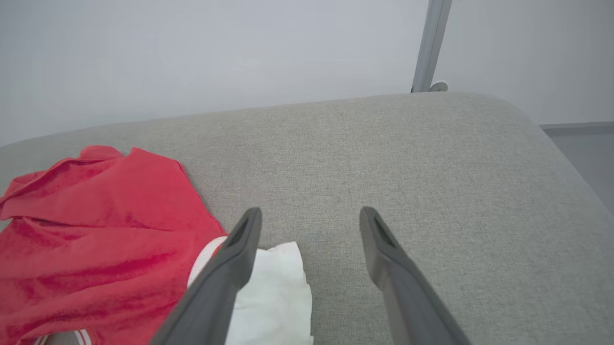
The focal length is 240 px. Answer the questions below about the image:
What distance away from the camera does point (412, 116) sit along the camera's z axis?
0.369m

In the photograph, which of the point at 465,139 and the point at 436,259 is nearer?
the point at 436,259

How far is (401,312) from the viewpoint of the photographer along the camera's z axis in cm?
6.9

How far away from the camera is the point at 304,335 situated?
189 mm

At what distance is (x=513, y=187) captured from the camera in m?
0.272

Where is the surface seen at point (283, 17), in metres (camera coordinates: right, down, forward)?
(-0.045, -0.298, 0.459)

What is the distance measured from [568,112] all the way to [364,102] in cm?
79.2

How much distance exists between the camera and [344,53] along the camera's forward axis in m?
0.513

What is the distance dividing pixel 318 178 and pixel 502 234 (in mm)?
194

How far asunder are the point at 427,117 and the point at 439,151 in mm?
76

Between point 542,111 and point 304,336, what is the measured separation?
94.9cm

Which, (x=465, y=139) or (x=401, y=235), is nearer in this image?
(x=401, y=235)

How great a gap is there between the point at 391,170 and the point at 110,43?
59.8 centimetres

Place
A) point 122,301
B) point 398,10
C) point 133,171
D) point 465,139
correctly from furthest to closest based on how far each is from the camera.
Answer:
point 398,10, point 465,139, point 133,171, point 122,301

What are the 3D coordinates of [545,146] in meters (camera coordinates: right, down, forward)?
(0.319, -0.035, 0.318)

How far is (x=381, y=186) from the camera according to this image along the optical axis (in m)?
0.280

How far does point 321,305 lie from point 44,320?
0.241 metres

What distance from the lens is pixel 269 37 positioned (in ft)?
1.587

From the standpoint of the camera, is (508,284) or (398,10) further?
(398,10)

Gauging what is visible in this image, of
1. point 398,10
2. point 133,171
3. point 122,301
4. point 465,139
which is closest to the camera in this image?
point 122,301

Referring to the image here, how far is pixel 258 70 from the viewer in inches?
20.92

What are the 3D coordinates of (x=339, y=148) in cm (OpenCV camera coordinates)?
(4.3, -3.2, 32.6)

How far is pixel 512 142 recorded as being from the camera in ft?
1.064
